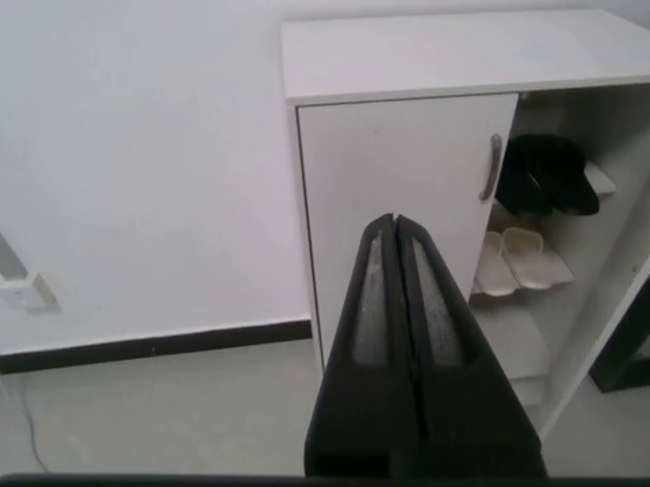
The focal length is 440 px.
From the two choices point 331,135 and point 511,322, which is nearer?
point 331,135

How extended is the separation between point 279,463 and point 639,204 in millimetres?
967

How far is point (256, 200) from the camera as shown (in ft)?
3.300

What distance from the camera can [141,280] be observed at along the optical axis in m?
1.130

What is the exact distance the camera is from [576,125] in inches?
34.75

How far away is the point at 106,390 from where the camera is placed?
4.114 ft

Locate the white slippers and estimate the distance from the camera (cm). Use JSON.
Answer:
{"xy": [520, 260], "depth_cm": 96.6}

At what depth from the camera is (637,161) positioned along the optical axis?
720 millimetres

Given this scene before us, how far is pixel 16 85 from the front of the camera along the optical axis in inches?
31.92

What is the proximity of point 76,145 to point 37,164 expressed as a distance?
93 millimetres

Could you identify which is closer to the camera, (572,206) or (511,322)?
(572,206)

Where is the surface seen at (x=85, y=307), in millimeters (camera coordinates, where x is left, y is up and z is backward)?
(608, -165, -1176)

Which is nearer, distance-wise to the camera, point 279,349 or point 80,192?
point 80,192

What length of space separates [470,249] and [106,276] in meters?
0.866

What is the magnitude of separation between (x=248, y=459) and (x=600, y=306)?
886 mm

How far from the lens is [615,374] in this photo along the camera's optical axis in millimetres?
1072

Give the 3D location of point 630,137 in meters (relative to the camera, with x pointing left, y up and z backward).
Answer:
(-0.531, 0.186, -0.730)

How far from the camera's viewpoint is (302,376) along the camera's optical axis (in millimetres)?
1250
